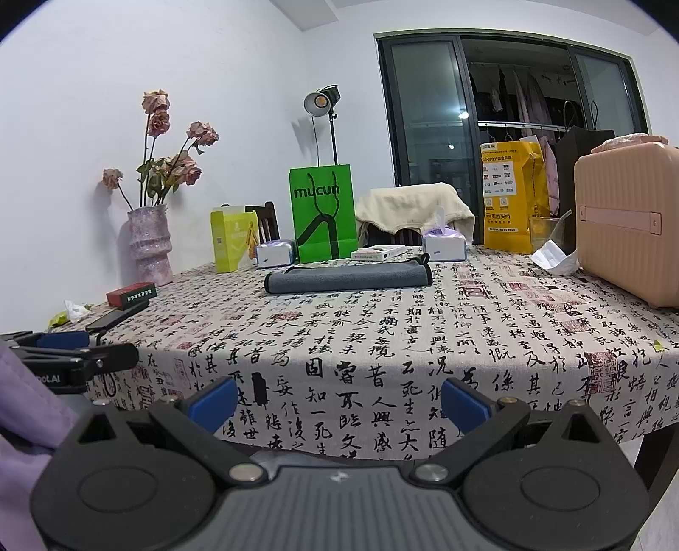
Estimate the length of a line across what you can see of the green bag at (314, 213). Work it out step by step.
Physical size ≈ 17.0 cm
Opposite edges: (292, 216), (353, 210)
Apparent size = √((353 - 292)² + (216 - 210)²) = 61 px
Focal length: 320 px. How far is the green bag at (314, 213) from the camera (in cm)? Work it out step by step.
Depth = focal length · physical size / apparent size = 320 · 17.0 / 61 = 89.2 cm
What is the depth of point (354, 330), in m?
0.358
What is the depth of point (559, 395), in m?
0.229
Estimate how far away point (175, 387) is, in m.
0.368
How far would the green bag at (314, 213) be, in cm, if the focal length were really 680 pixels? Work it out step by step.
Depth = focal length · physical size / apparent size = 680 · 17.0 / 61 = 189.5 cm
